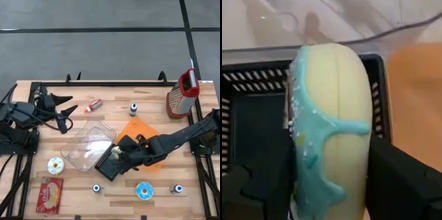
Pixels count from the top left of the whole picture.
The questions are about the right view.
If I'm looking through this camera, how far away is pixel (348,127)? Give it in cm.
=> 8.2 centimetres from the camera.
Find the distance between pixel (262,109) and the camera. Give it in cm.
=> It's about 27.6 centimetres away.
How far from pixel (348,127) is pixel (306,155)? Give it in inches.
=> The distance is about 0.6 inches.
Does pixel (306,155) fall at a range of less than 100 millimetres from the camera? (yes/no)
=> yes
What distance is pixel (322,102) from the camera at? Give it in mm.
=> The camera is 83 millimetres from pixel (322,102).
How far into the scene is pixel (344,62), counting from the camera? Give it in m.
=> Estimated at 0.090 metres.
